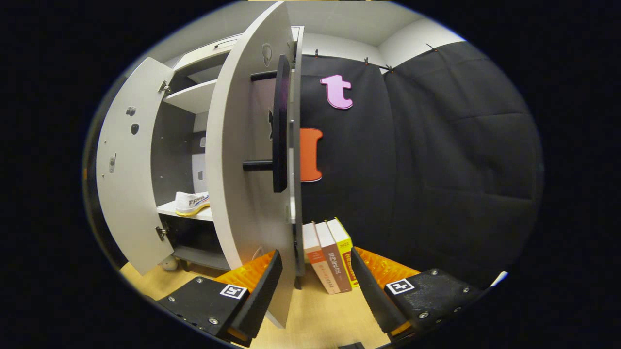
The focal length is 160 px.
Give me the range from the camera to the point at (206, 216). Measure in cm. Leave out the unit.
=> 35
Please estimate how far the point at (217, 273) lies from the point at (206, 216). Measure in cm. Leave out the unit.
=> 36
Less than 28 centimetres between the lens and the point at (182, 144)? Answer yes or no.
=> No
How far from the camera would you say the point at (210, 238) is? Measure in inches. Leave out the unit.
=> 21
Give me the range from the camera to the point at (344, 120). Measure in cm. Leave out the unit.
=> 85
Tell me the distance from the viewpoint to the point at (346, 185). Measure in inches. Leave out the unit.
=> 35
